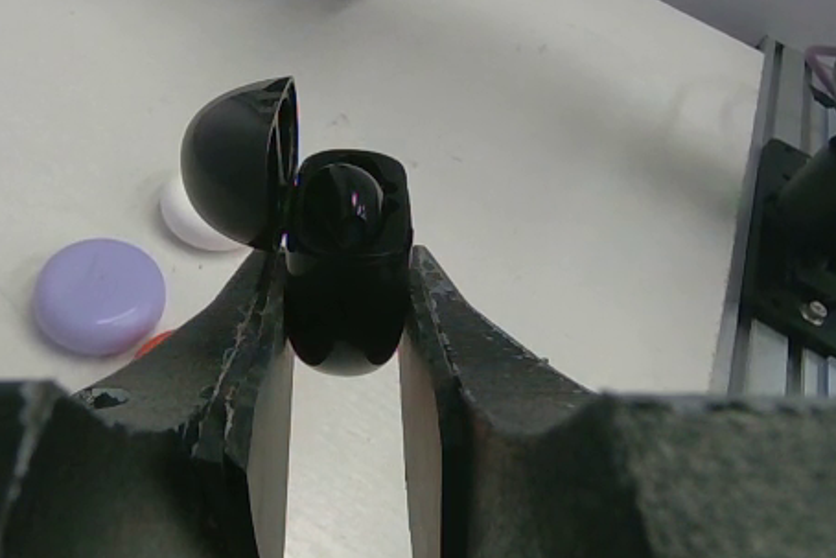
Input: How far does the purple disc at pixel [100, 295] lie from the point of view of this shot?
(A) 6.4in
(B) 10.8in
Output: (B) 10.8in
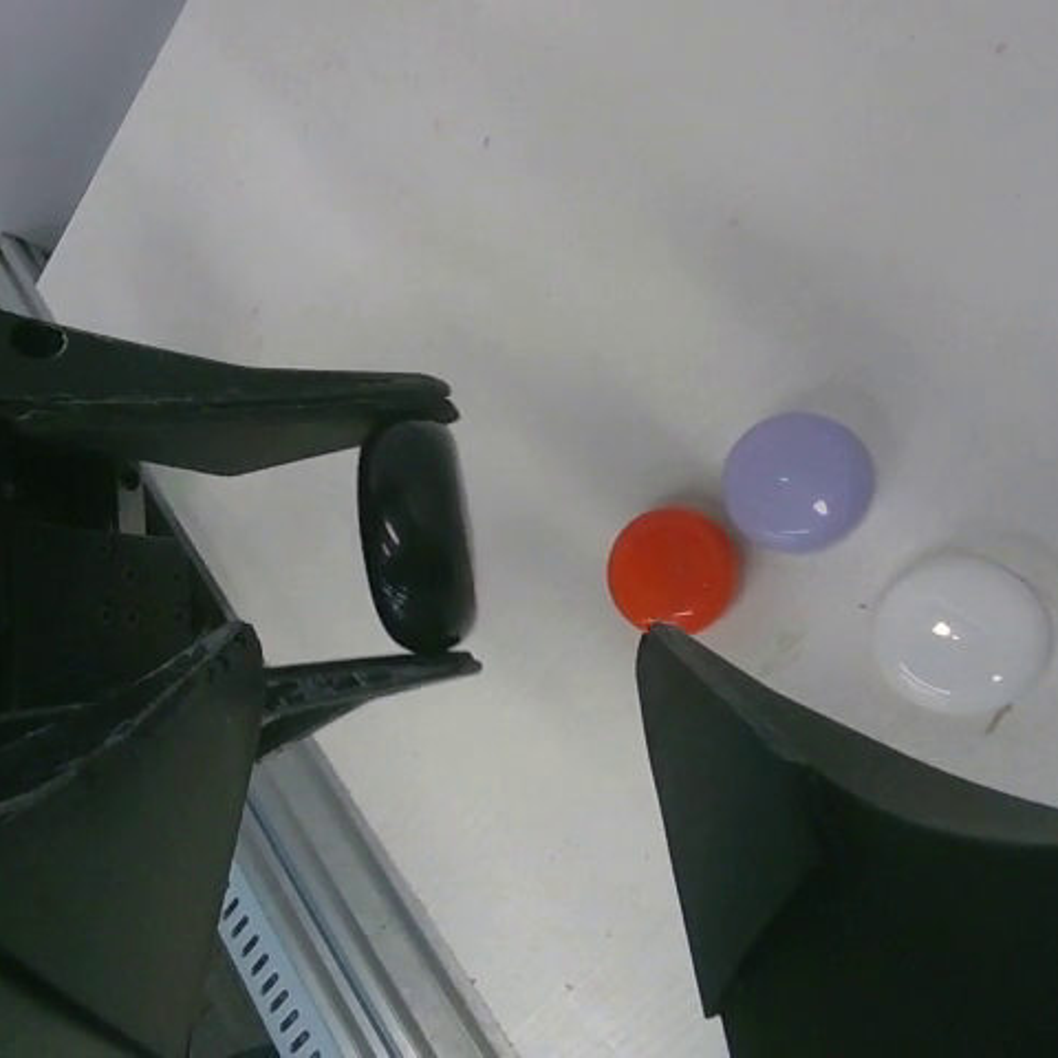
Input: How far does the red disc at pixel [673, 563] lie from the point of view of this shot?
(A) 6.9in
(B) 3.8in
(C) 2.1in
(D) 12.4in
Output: (D) 12.4in
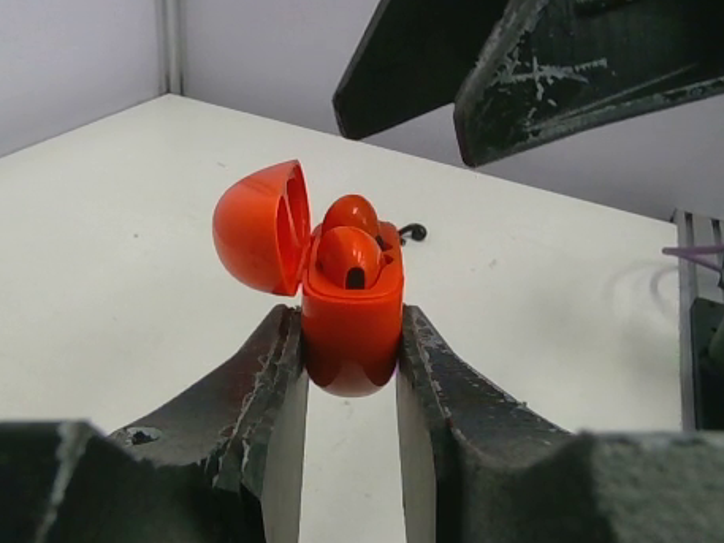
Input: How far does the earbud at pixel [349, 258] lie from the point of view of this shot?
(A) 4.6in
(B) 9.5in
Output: (A) 4.6in
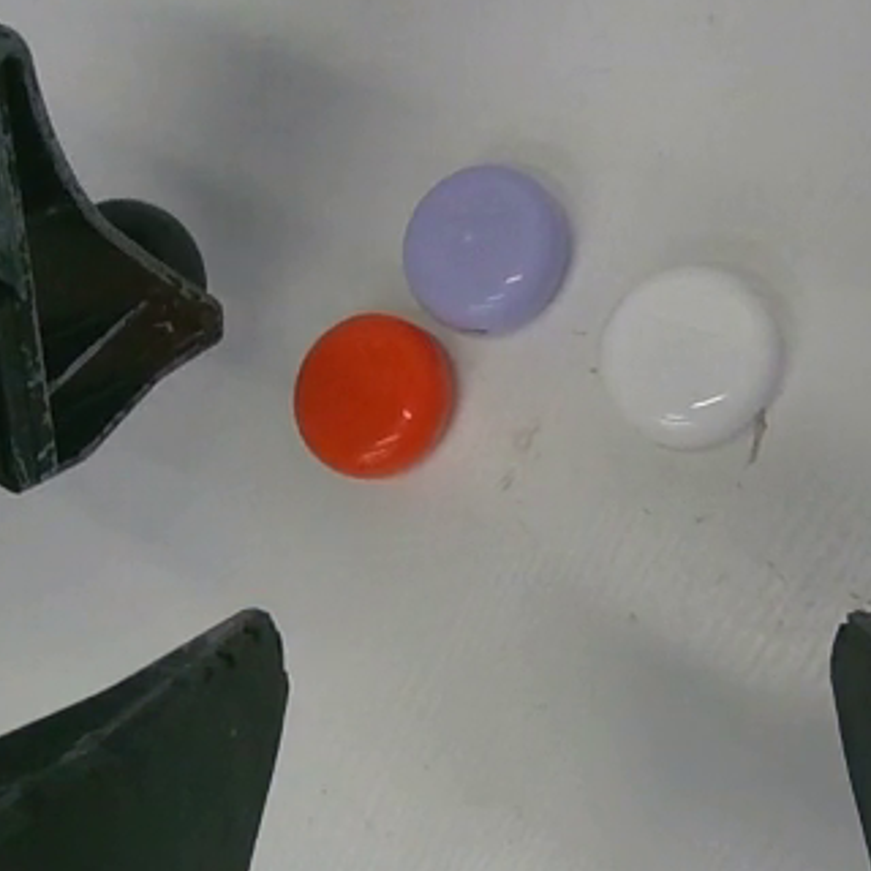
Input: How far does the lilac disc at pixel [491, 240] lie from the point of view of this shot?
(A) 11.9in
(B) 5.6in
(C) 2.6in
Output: (A) 11.9in
